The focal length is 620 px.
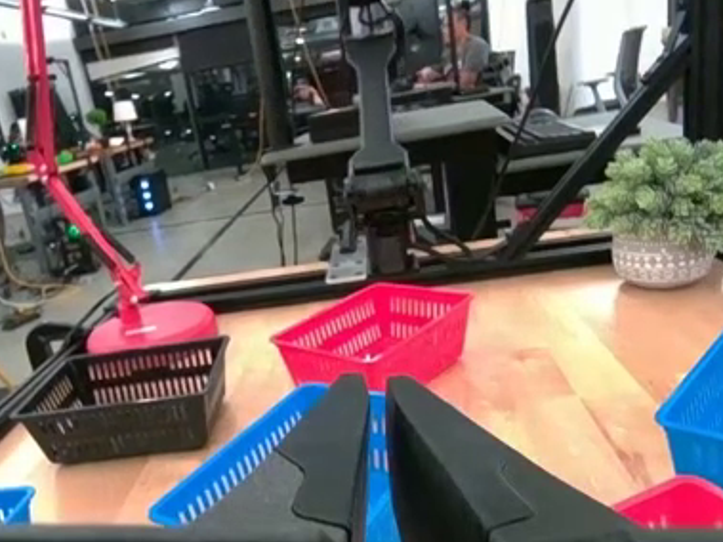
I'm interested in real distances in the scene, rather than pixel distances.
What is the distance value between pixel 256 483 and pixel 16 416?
1.483 ft

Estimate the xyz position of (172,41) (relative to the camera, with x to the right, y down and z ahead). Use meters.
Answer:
(-1.433, -1.732, 4.643)

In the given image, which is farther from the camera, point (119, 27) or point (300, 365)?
point (119, 27)

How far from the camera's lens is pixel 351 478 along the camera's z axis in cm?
6.9

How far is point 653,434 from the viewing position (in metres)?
0.410

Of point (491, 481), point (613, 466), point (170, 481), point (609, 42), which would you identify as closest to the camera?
point (491, 481)

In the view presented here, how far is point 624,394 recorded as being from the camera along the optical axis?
0.462 meters

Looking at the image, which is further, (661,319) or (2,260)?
(2,260)

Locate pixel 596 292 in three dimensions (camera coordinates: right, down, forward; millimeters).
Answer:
(242, 24, 661)

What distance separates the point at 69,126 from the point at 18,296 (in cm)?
124.8

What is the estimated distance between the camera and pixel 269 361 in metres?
0.606

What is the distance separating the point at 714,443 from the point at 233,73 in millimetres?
4873

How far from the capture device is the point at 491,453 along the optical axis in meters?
0.074

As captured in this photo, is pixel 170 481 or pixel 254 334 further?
pixel 254 334

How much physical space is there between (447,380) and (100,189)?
4682mm

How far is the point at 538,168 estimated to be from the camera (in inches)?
43.32

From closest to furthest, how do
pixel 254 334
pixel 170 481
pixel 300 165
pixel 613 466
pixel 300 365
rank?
1. pixel 613 466
2. pixel 170 481
3. pixel 300 365
4. pixel 254 334
5. pixel 300 165

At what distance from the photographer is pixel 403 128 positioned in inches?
45.93

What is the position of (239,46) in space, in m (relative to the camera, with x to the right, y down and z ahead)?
(-0.942, -1.706, 4.739)

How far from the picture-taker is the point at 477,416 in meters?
0.458

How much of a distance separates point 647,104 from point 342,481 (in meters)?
0.746

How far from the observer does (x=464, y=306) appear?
540mm

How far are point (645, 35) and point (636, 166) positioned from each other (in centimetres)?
356.5
